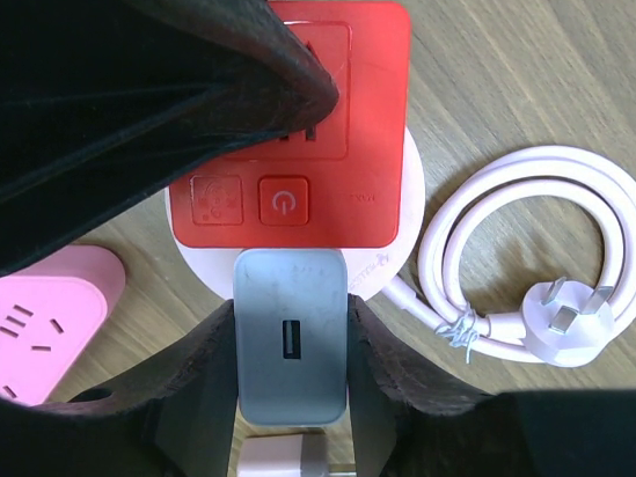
1. Give the depth of the surface at (309,322) relative to the camera. (Unit: centimeters)
12.7
2. Is the surface at (568,45) nearer the camera than the surface at (377,192) is? Answer yes or no.
No.
3. From the camera, how far is the surface at (375,213), in centimeters?
11.6
4. Does the surface at (504,274) lie farther from the camera than the surface at (13,299)? Answer yes or no.
Yes.
5. How far is the surface at (379,369) from where the picture was taken, in centimeters?
8.6
6. What is the Euclidean distance between the surface at (377,192) and the surface at (379,369), in centimeters?
4.6
